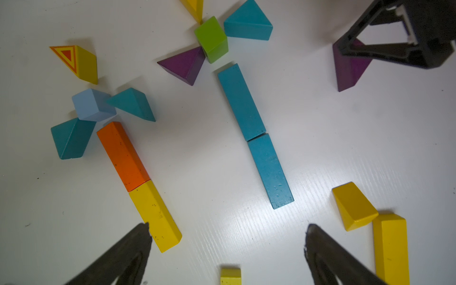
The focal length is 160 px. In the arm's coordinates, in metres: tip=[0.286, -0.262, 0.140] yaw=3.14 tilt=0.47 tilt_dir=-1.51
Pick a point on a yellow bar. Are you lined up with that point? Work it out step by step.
Yellow bar: pixel (165, 233)
Where the gripper would land: (230, 181)
Offset right in the image: about -0.089 m
Offset up in the image: about -0.064 m
Image right, in the arm's axes = (cos(yaw), sin(yaw)) = (cos(3.14), sin(3.14)) = (-1.000, 0.002)
Image up, in the arm's axes = (-sin(yaw), cos(yaw)) = (-0.002, -1.000)
Move = offset right * image right + offset up * image up = -0.089 * (-1.000, 0.002) + (-0.064) * (-0.002, -1.000) = (0.089, 0.064) m
New position = tip + move = (0.286, -0.262) + (0.089, 0.064) = (0.375, -0.198) m
Length of the move = sqrt(0.089^2 + 0.064^2) = 0.110 m
Lined up (within 0.02 m)? 0.110 >= 0.02, so no
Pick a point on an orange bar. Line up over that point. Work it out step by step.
Orange bar: pixel (116, 143)
Where the gripper would land: (230, 181)
Offset right in the image: about -0.155 m
Offset up in the image: about 0.051 m
Image right, in the arm's axes = (cos(yaw), sin(yaw)) = (cos(3.14), sin(3.14)) = (-1.000, 0.002)
Image up, in the arm's axes = (-sin(yaw), cos(yaw)) = (-0.002, -1.000)
Move = offset right * image right + offset up * image up = -0.155 * (-1.000, 0.002) + 0.051 * (-0.002, -1.000) = (0.155, -0.051) m
New position = tip + move = (0.286, -0.262) + (0.155, -0.051) = (0.441, -0.313) m
Length of the move = sqrt(0.155^2 + (-0.051)^2) = 0.163 m
Lined up already (within 0.02 m)? 0.163 >= 0.02, so no
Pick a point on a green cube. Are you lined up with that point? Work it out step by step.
Green cube: pixel (209, 34)
Where the gripper would land: (230, 181)
Offset right in the image: about -0.023 m
Offset up in the image: about 0.170 m
Image right, in the arm's axes = (cos(yaw), sin(yaw)) = (cos(3.14), sin(3.14)) = (-1.000, 0.002)
Image up, in the arm's axes = (-sin(yaw), cos(yaw)) = (-0.002, -1.000)
Move = offset right * image right + offset up * image up = -0.023 * (-1.000, 0.002) + 0.170 * (-0.002, -1.000) = (0.023, -0.170) m
New position = tip + move = (0.286, -0.262) + (0.023, -0.170) = (0.309, -0.432) m
Length of the move = sqrt(0.023^2 + (-0.170)^2) = 0.172 m
Lined up (within 0.02 m)? 0.172 >= 0.02, so no
